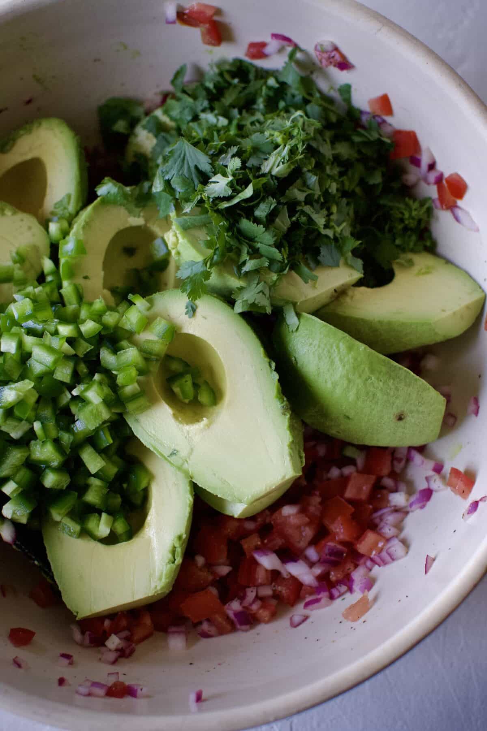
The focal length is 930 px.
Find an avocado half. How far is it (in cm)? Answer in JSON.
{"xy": [239, 416], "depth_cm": 36.9}
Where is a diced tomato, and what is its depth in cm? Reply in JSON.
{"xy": [201, 606], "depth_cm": 40.3}
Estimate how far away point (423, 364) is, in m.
0.431
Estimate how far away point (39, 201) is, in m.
0.431
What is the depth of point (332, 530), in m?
0.412
